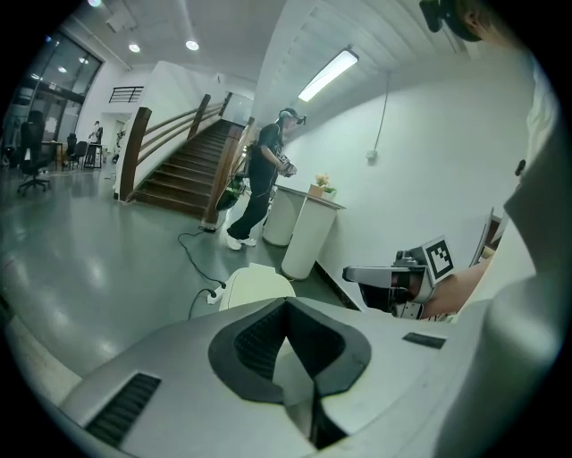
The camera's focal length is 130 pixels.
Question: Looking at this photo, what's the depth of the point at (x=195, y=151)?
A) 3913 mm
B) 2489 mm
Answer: B

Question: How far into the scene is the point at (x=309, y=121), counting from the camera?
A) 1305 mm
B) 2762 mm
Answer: B

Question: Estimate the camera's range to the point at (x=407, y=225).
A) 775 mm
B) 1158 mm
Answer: A

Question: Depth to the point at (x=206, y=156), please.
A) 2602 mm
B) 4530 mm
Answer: A

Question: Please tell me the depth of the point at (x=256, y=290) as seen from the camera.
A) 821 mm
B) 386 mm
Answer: B

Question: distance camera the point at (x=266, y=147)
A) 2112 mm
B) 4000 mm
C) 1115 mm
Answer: C

